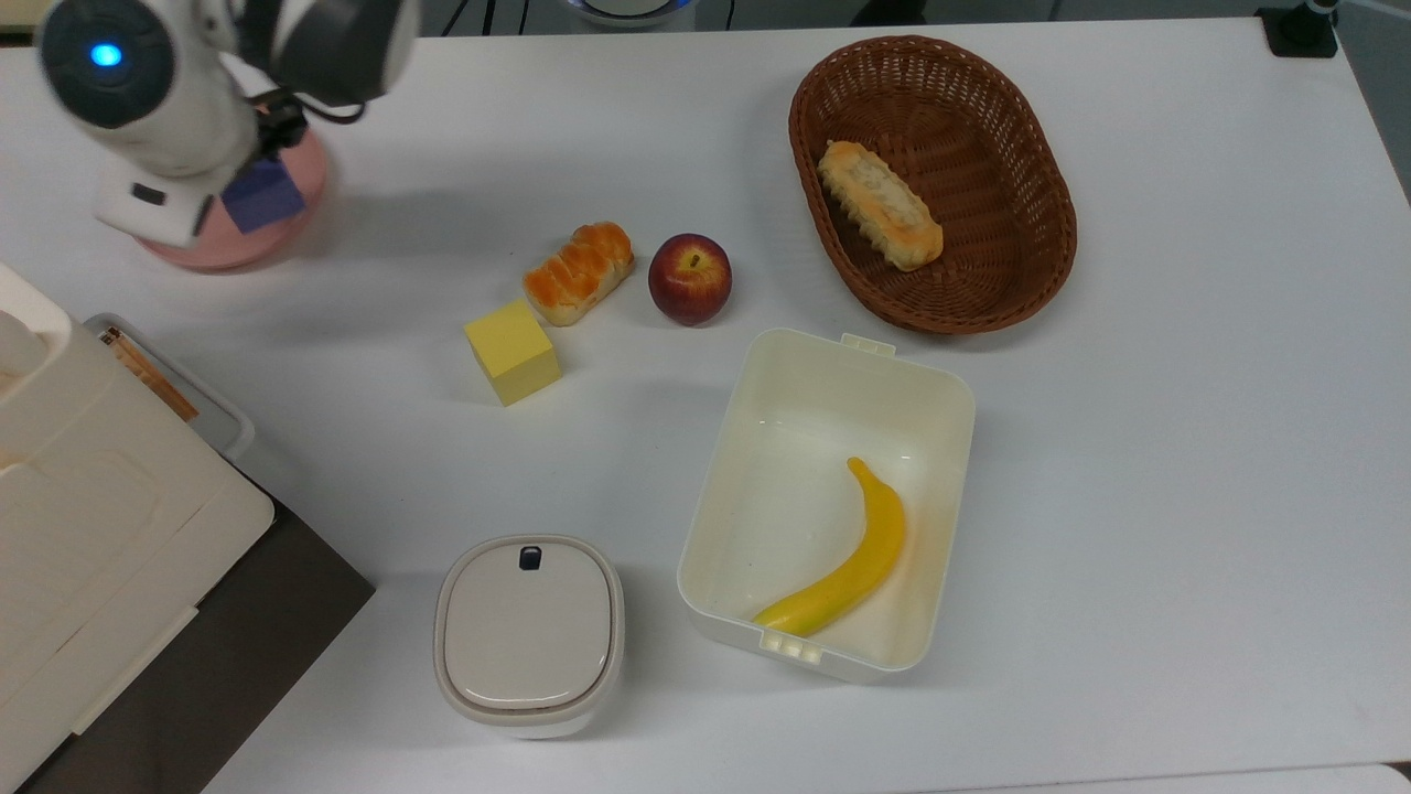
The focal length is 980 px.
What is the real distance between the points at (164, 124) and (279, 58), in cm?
8.4
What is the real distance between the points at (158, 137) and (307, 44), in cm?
9.8
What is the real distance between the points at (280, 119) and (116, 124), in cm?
25.2
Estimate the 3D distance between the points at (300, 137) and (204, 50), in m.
0.270
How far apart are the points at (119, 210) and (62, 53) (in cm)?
16.2
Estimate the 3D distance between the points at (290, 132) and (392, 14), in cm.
25.0
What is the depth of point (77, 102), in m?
0.517
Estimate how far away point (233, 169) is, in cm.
66.3
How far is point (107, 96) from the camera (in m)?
0.515
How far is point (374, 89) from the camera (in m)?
0.605
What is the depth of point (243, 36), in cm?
57.6
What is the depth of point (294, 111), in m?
0.772
